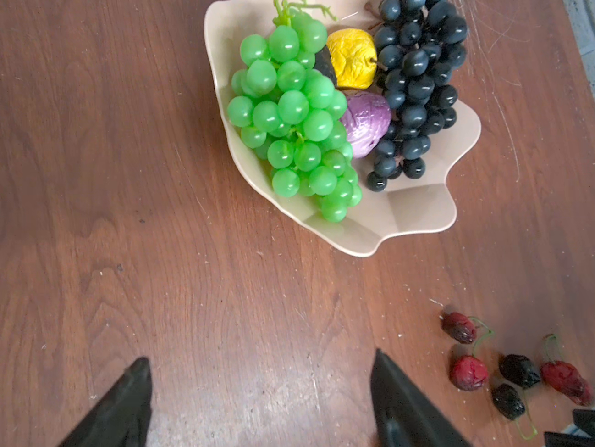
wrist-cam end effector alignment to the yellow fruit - 79 mm right, then 76 mm up
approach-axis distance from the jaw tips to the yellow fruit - 226 mm
